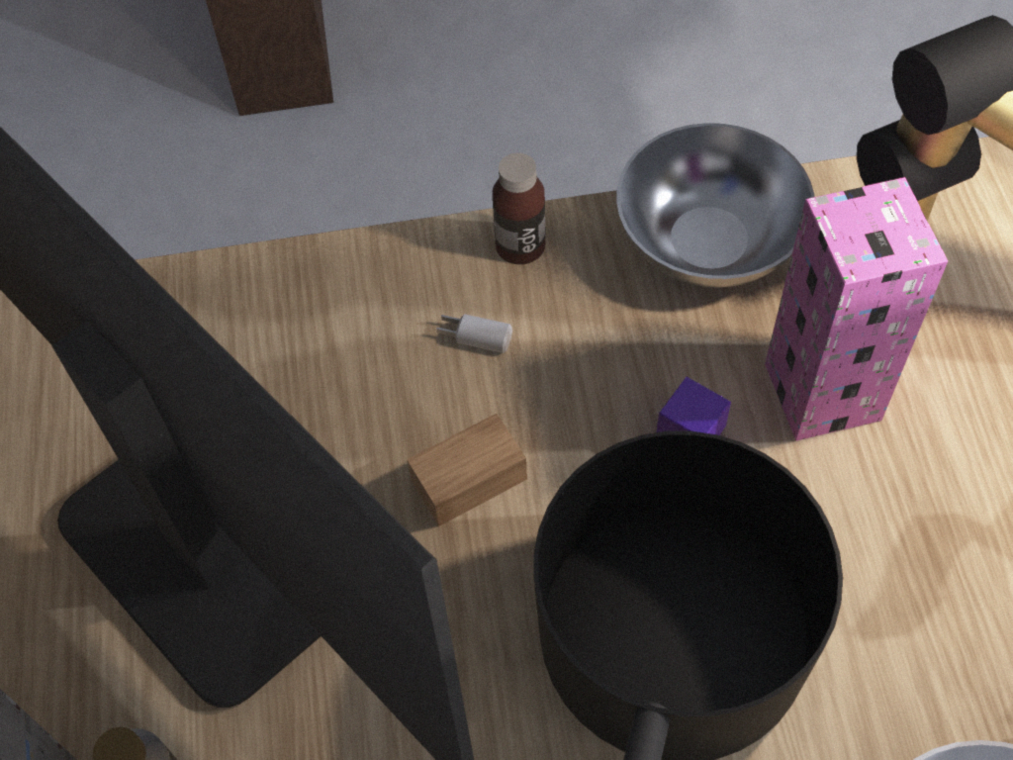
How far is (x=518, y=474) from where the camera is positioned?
1038 millimetres

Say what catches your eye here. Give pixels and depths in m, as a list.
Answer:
- box (852,306): 0.907 m
- pot (684,594): 0.996 m

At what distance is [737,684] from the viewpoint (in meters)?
0.960

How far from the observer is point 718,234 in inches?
45.77

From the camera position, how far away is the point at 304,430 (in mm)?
582

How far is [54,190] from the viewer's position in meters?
0.654

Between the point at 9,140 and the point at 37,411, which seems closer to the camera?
the point at 9,140

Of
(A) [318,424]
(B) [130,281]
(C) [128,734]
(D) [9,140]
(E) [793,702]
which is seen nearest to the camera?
(B) [130,281]

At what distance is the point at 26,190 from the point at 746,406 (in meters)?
0.593

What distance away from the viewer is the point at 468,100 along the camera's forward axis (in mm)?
2419

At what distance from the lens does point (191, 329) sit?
24.04 inches

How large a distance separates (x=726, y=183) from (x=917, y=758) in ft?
1.676

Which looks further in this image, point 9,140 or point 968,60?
point 968,60

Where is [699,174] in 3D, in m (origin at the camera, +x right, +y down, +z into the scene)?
(0.167, -0.177, 1.179)

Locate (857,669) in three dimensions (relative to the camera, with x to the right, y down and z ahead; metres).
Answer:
(0.248, 0.205, 0.967)

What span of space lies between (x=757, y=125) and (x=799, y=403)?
143.0cm

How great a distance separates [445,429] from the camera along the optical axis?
107.7cm

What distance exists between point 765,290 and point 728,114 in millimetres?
1317
